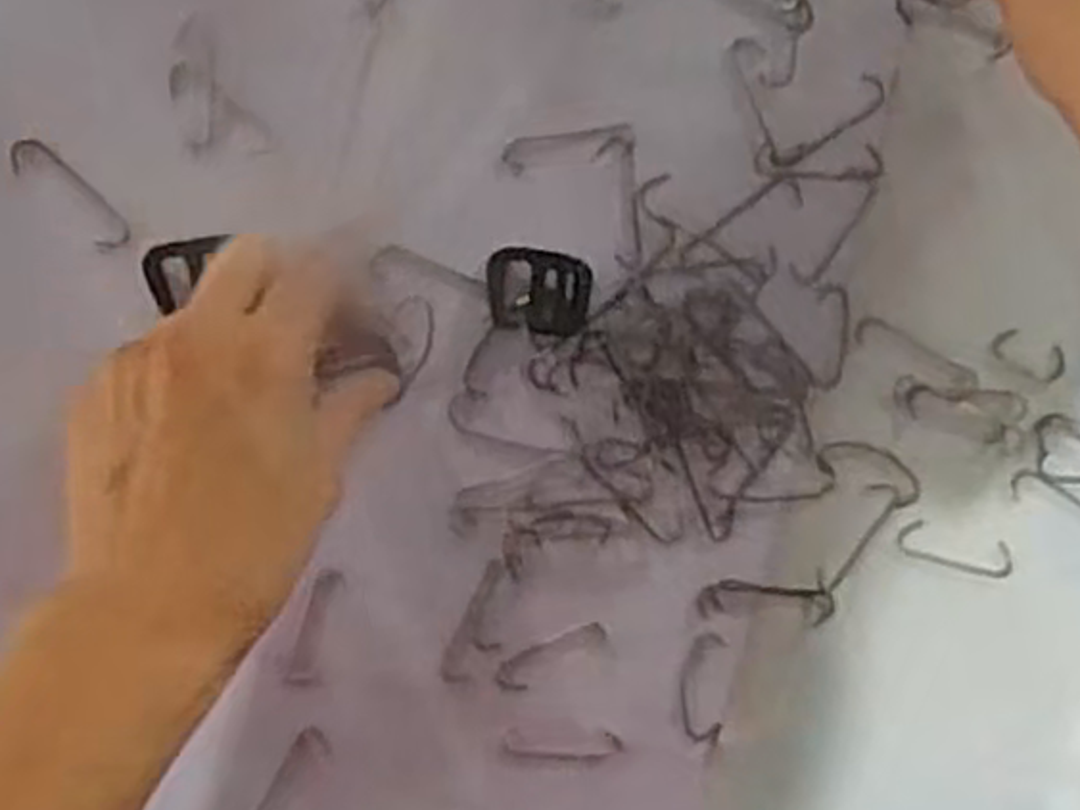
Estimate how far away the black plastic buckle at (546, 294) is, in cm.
43.2
